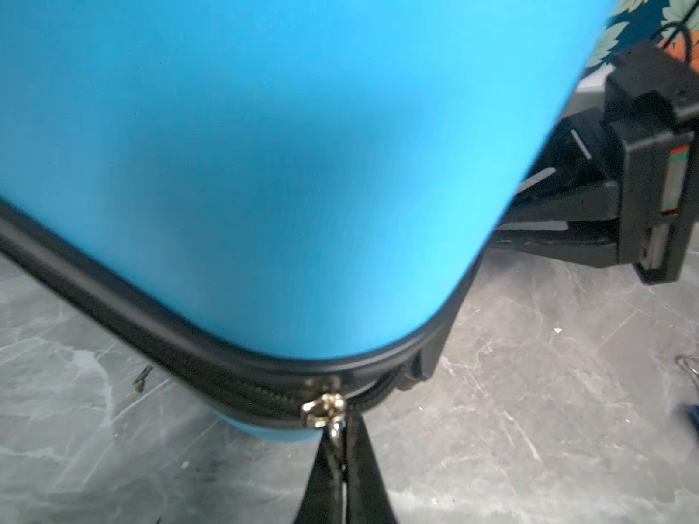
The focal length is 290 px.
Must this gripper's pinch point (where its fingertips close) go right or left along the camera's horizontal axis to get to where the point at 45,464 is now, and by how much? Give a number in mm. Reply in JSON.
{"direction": "left", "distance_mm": 148}

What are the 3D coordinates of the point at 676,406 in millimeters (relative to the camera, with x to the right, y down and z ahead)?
(218, 90, 195)

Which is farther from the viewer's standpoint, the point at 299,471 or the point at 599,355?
the point at 599,355

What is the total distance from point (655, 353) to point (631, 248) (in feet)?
0.45

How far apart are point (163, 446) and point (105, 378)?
55 mm

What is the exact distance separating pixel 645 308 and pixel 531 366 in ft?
0.44

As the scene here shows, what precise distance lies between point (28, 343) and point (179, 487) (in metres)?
0.13

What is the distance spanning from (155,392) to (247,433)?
0.195 ft

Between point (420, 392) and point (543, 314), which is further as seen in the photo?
point (543, 314)

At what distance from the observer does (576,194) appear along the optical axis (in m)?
0.14

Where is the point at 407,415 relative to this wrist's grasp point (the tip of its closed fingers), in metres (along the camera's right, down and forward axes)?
(0.035, 0.033, 0.079)

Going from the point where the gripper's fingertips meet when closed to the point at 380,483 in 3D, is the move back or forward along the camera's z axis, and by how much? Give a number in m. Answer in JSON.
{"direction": "back", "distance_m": 0.029}

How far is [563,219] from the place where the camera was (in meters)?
0.15

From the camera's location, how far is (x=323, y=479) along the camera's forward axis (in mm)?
66

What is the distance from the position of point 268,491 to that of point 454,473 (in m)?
0.10

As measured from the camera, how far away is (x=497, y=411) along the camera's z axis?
0.18 m

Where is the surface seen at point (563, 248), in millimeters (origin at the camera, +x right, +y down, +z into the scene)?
(115, -7, 158)

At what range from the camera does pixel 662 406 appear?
0.19m

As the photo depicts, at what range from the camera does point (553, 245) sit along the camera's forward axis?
0.16 metres

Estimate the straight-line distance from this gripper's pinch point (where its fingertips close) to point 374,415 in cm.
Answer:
8.5

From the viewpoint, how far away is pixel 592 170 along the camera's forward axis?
13.8cm

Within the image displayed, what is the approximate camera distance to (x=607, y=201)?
13.3 centimetres

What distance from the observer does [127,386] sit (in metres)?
0.17

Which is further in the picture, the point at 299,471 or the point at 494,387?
the point at 494,387

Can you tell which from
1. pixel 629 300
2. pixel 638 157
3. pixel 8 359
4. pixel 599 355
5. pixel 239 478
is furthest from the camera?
pixel 629 300

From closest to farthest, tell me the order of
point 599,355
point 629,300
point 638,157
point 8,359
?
point 638,157, point 8,359, point 599,355, point 629,300

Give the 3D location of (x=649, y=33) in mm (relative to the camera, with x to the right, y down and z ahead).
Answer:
(464, -329, 457)
